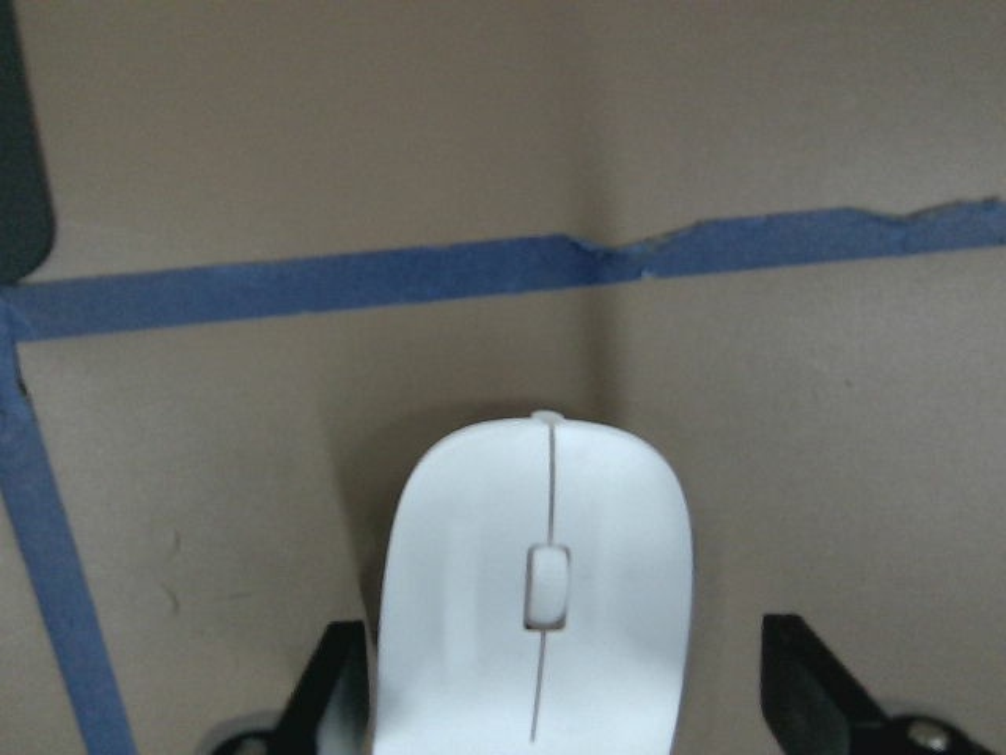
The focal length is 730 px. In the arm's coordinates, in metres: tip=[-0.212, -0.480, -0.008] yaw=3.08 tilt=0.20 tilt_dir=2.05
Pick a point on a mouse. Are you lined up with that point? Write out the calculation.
Mouse: pixel (536, 596)
Where the gripper would land: (561, 645)
Gap right in the picture ~ -0.010 m
Gap up in the picture ~ 0.026 m
Picture right, in the arm's axes = (cos(yaw), sin(yaw)) = (cos(3.08), sin(3.08)) = (-0.998, 0.062)
Picture up, in the arm's axes = (-sin(yaw), cos(yaw)) = (-0.062, -0.998)
Move = gap right * picture right + gap up * picture up = -0.010 * (-0.998, 0.062) + 0.026 * (-0.062, -0.998) = (0.008, -0.027) m
New position = tip + move = (-0.212, -0.480) + (0.008, -0.027) = (-0.204, -0.507) m
Length of the move = sqrt(0.008**2 + (-0.027)**2) = 0.028 m
Lined up (within 0.02 m)? 0.028 >= 0.02, so no
